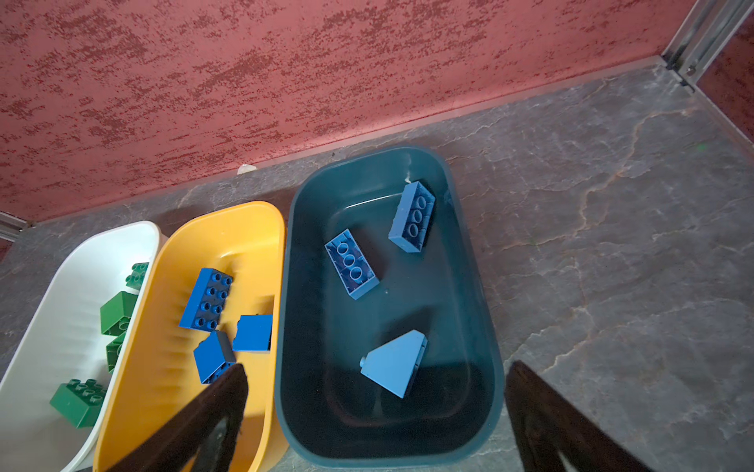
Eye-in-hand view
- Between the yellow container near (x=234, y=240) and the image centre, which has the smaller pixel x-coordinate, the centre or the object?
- The object
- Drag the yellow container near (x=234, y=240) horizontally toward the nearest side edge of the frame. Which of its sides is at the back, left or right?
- Right
